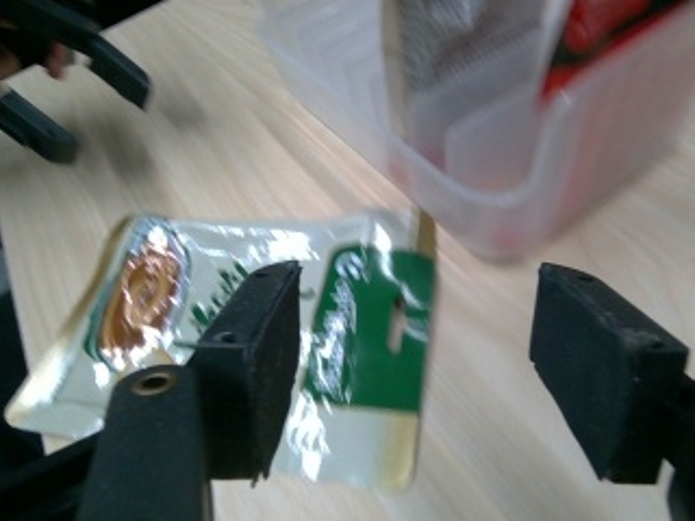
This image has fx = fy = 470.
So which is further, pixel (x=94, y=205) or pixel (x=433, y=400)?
pixel (x=94, y=205)
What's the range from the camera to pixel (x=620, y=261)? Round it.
roughly 20 centimetres
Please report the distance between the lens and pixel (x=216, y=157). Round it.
roughly 31 centimetres
